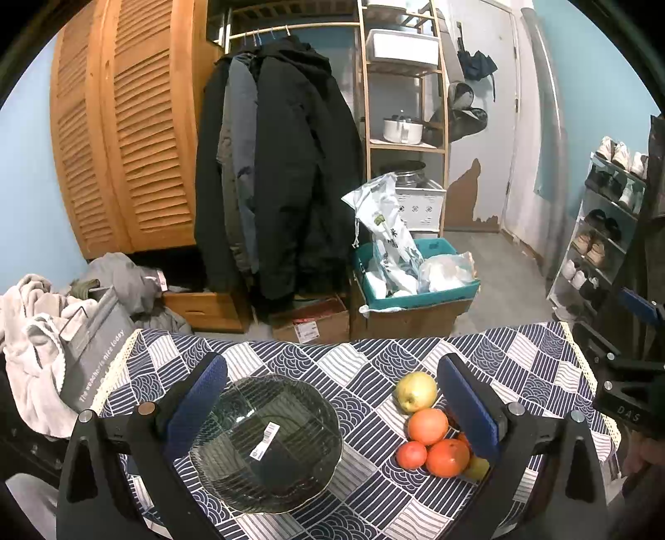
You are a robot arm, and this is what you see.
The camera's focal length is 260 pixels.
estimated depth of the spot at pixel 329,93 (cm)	71.7
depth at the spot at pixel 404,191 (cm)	81.0
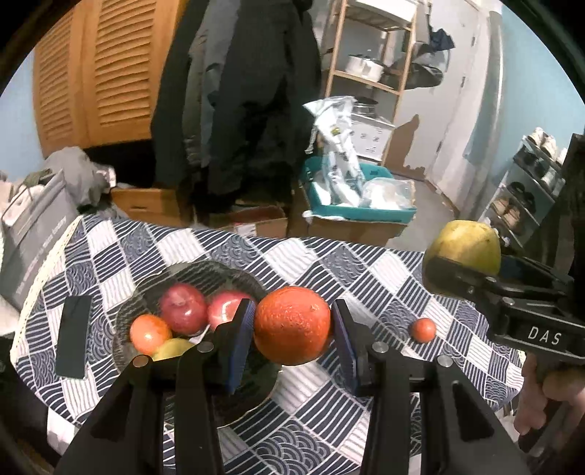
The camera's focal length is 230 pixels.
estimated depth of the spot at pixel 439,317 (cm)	37.7
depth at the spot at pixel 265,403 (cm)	23.5
